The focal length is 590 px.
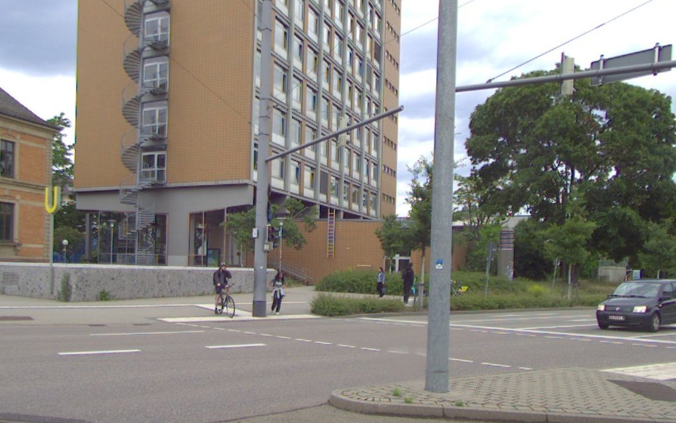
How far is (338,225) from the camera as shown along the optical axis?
154 ft

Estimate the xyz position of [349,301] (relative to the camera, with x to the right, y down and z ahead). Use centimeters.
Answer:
(40, 336, 2320)

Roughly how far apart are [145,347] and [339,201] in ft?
178

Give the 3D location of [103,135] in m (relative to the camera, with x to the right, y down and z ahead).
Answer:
(-20.51, -6.48, 50.24)

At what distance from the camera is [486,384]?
7286 mm

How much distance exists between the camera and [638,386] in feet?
25.5

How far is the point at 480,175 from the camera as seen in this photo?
6464cm

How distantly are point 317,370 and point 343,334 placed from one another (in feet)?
18.9

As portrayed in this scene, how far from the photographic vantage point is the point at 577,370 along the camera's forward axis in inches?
345

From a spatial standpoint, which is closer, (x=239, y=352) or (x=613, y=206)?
(x=239, y=352)

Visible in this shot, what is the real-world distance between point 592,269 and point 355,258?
1458 inches

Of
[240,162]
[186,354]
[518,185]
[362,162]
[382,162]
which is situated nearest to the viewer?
[186,354]

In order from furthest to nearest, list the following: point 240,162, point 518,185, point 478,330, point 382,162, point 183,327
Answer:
point 382,162 → point 518,185 → point 240,162 → point 478,330 → point 183,327

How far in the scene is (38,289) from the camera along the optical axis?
2289cm

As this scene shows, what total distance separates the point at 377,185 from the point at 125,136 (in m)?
37.0

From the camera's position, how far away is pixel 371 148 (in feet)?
252

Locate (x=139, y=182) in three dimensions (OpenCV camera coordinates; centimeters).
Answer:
(-1556, -229, 4524)

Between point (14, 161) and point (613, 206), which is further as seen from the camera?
point (613, 206)

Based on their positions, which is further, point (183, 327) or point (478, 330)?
point (478, 330)

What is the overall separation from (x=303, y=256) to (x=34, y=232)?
66.9 feet

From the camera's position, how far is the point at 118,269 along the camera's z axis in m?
24.2

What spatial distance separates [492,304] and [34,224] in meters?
31.4

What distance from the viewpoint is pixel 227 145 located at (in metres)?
45.8
